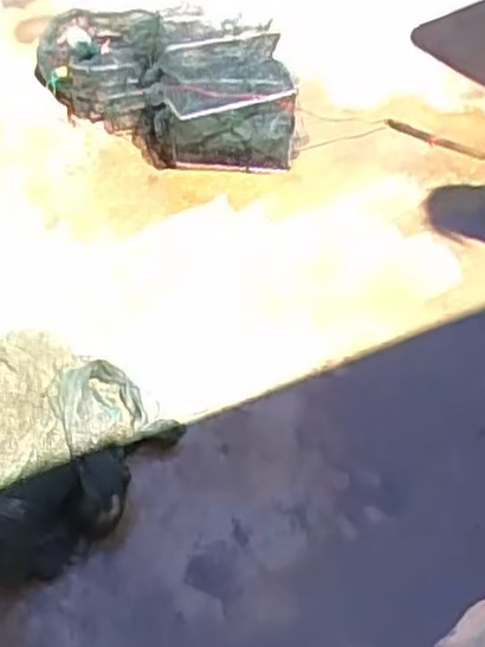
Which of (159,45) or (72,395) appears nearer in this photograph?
(72,395)

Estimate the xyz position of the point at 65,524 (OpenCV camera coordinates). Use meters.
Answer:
(-0.258, 0.293, 1.145)

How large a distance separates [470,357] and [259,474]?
1.431 feet

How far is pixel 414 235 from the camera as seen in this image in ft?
5.585

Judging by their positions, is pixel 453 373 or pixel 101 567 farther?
pixel 453 373

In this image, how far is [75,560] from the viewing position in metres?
1.160

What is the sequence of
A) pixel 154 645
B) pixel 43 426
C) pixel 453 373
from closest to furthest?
pixel 154 645 < pixel 43 426 < pixel 453 373

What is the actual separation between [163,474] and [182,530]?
0.309 ft

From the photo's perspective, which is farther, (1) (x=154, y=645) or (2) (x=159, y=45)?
(2) (x=159, y=45)

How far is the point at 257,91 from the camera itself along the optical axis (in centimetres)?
166.8

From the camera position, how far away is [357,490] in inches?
49.45

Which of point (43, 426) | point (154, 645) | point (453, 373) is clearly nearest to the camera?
point (154, 645)

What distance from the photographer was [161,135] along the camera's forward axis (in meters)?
1.674

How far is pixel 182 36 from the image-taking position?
67.12 inches

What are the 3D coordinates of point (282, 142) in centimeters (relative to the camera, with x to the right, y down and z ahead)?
(8.5, -39.2, 175.4)

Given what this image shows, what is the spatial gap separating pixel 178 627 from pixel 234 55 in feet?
3.846

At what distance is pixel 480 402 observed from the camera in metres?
1.356

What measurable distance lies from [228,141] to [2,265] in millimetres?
563

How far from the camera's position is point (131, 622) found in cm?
109.5

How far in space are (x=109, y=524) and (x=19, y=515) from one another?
0.133 meters

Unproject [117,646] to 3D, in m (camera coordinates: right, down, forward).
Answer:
(-0.171, 0.443, 1.075)

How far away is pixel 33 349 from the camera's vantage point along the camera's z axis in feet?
4.351

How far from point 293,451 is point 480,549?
314 millimetres
